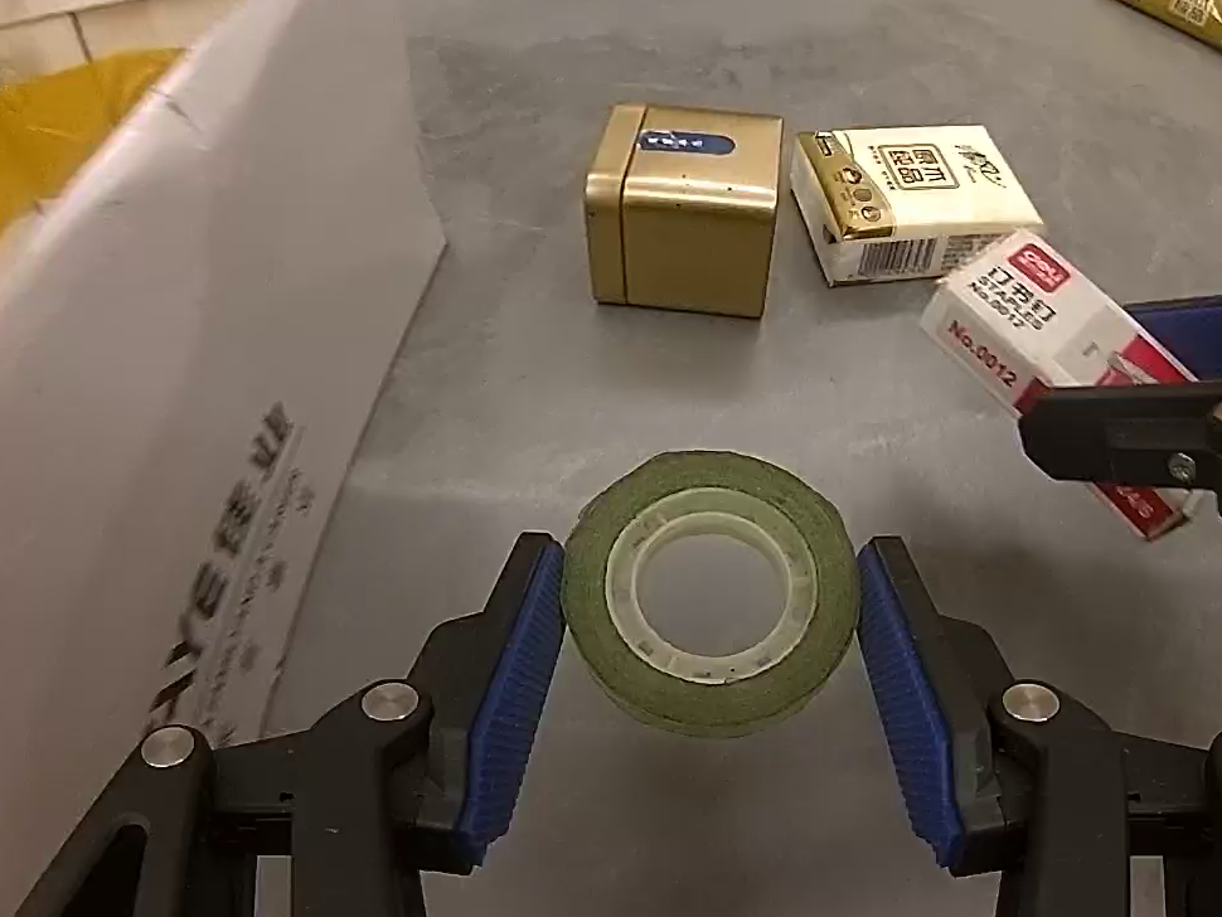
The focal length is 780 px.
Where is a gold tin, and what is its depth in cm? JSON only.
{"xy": [685, 222], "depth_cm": 20.4}
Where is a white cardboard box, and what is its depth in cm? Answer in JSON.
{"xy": [119, 304], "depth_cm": 9.5}
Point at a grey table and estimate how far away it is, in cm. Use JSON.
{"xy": [963, 64], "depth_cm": 34.4}
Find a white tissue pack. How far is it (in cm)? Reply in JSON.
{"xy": [912, 197], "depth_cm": 23.6}
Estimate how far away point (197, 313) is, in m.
0.12
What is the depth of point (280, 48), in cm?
12.9
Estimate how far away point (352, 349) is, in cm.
18.5
